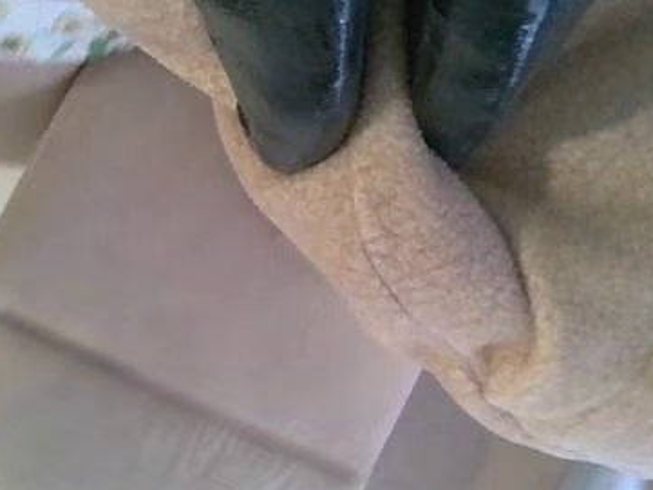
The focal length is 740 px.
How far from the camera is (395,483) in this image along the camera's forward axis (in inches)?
48.48

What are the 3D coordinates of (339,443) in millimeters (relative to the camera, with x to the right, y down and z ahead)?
(14, 238, 889)

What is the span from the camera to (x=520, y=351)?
97 millimetres

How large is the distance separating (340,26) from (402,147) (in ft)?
0.064

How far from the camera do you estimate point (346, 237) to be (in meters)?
0.089

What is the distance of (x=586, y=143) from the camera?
0.315 feet

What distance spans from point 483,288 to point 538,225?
0.040ft

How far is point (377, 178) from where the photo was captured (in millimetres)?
82

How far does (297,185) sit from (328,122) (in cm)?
1.5

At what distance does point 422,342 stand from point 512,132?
1.18 inches

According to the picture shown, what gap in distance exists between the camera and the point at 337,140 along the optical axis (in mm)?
81

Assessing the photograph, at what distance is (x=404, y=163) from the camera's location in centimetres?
8.0

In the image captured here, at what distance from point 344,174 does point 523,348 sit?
0.113 feet

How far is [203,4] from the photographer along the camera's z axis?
0.068m

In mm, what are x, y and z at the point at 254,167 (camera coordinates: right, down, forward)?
(-9, -10, 92)

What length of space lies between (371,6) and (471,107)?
0.59 inches

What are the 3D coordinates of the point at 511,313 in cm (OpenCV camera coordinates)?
(2.3, 0.9, 9.4)

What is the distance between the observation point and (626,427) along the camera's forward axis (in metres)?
0.105
